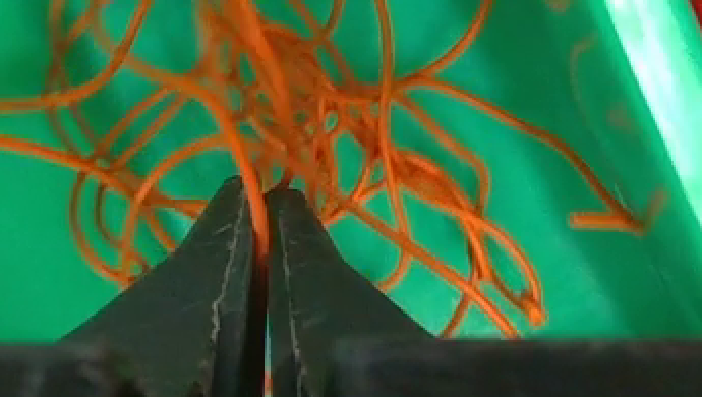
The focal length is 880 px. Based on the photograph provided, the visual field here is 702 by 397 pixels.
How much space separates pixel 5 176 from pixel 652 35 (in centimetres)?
11.0

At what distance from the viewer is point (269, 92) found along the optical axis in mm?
173

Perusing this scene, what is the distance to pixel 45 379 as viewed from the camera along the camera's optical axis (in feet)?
0.112

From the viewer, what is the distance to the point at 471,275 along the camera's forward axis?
0.191 m

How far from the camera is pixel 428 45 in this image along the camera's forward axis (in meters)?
0.180

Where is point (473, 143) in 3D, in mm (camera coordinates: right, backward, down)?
(25, -185, -12)

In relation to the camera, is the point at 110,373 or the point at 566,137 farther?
the point at 566,137

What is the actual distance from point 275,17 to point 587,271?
0.084 metres

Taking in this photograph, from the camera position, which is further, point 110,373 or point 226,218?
point 226,218

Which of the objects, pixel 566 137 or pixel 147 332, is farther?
pixel 566 137

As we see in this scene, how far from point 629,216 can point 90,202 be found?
0.110 meters

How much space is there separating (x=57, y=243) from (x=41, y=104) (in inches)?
1.14

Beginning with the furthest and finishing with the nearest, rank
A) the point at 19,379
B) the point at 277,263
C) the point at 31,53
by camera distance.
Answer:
the point at 31,53 → the point at 277,263 → the point at 19,379

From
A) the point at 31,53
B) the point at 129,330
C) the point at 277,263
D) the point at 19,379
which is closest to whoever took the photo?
the point at 19,379

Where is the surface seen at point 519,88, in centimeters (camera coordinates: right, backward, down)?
(3.4, -18.1, -2.3)

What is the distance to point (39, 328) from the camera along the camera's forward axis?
152 mm

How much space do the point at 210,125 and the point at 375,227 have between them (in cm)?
4.1

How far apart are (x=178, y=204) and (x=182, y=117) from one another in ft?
0.062

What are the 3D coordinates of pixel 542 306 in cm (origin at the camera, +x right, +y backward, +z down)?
(4.0, -19.2, 2.2)

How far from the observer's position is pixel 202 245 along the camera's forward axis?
0.112m

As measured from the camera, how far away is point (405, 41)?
0.180m

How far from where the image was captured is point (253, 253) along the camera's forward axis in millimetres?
119

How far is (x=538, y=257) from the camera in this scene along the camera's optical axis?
7.54 inches
